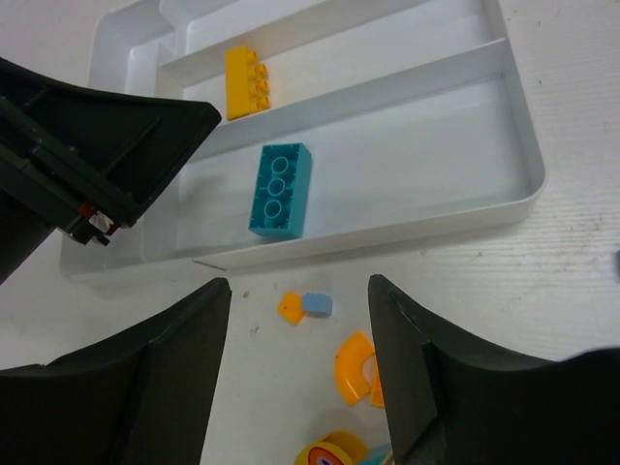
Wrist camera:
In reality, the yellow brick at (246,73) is 0.033 m wide.
